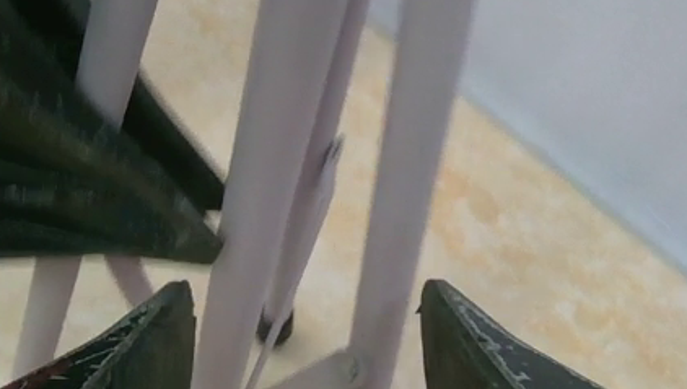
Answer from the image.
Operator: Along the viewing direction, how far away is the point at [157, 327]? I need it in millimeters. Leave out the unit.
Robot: 115
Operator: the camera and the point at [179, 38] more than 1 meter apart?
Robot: no
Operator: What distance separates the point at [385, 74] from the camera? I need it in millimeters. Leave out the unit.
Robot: 565
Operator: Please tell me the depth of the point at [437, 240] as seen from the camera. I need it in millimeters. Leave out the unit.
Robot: 447
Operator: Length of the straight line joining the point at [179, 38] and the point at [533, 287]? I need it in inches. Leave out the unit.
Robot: 12.3
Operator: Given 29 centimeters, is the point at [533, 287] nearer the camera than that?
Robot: no
